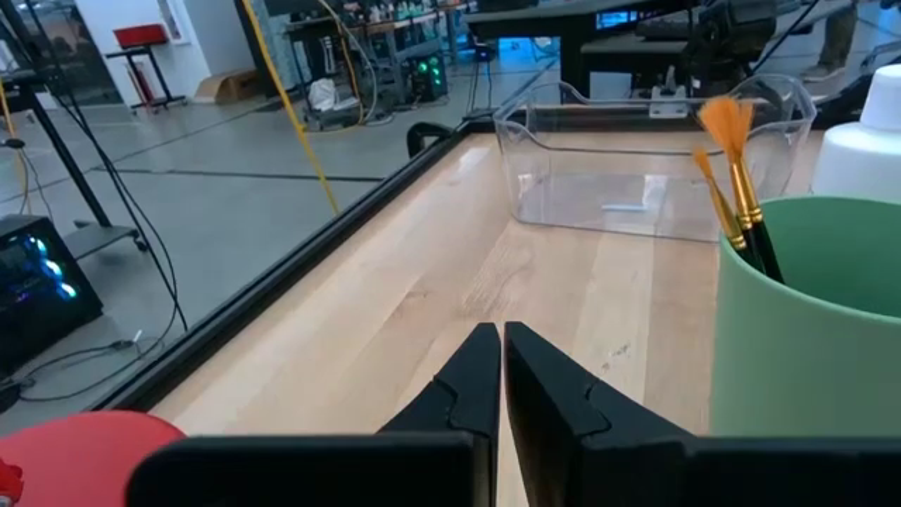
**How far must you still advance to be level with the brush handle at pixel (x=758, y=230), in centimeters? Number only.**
7.5

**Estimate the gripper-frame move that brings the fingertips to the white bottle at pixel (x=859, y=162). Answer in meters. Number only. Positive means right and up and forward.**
[0.168, 0.027, 0.106]

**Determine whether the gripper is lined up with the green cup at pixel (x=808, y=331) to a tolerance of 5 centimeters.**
no

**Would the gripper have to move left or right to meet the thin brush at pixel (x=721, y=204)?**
right

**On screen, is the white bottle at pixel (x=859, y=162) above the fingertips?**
yes

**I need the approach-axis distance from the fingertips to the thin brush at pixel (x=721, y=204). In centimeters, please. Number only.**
7.7

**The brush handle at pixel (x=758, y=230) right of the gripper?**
yes

